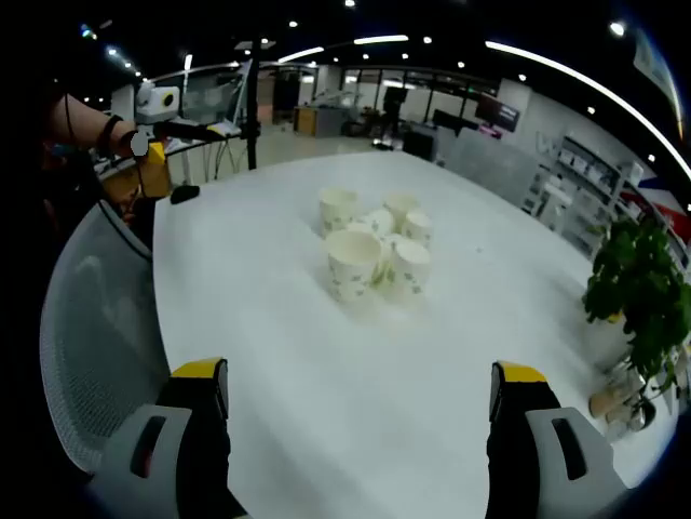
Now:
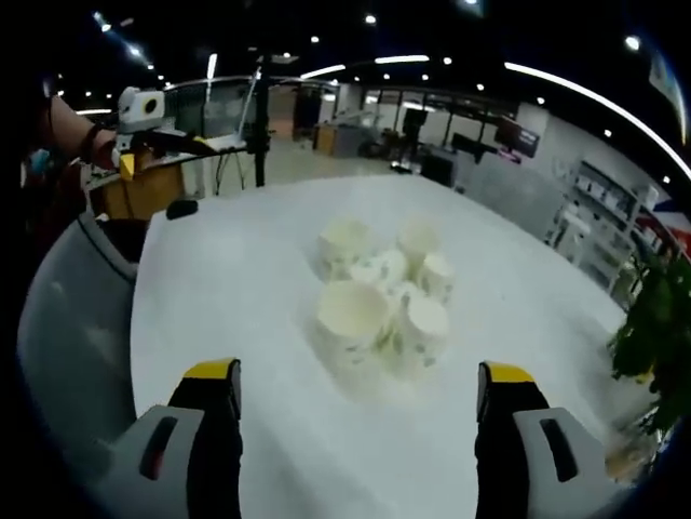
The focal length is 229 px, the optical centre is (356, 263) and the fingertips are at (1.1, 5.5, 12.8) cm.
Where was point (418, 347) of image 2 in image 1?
[406, 275]
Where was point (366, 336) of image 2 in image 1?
[366, 268]
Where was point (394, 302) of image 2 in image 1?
[385, 246]
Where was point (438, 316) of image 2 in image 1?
[422, 253]
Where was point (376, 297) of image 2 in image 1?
[371, 240]
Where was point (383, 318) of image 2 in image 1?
[378, 256]
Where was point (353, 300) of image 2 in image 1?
[354, 242]
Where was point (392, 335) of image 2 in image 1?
[385, 273]
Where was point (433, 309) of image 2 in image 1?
[417, 248]
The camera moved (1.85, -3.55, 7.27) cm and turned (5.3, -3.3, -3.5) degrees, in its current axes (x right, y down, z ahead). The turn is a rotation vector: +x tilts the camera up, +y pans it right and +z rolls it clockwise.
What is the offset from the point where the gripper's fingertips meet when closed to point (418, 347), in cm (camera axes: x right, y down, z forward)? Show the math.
Same point in image 1: (406, 275)
Lens distortion: too large to triangulate
Depth: about 20.9 cm
Right of the camera: about 6.1 cm
Down from the camera: about 8.3 cm
Offset = (right, down, depth) - fingertips = (6.1, 8.3, 20.9) - (1.1, 5.5, 12.8) = (5.0, 2.8, 8.1) cm
Between the fingers? no
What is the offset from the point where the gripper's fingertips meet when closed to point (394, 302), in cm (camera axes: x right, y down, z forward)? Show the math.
Same point in image 1: (385, 246)
Lens distortion: small
Without the rotation = (385, 246) rotated by (-5.3, 3.3, 3.5) degrees = (399, 269)
Shift in y = 269 - 302 = -33 px
Pixels from centre = 269 - 263 = 6 px
Depth = (focal length * move down - pixels from centre * move ahead) / shift = (229 * (-3.55) - 6 * 7.27) / (-33) = (-812.95 - 43.62) / (-33) = -856.57 / (-33) = 26.0 cm
Right of the camera = (x - centre x) * depth / focal length = (394 - 356) * 26.0 / 229 = 4.3 cm
Down from the camera = (y - centre y) * depth / focal length = (302 - 263) * 26.0 / 229 = 4.4 cm
Offset = (right, down, depth) - fingertips = (4.3, 4.4, 26.0) - (1.1, 5.5, 12.8) = (3.2, -1.1, 13.2) cm
Between the fingers? no
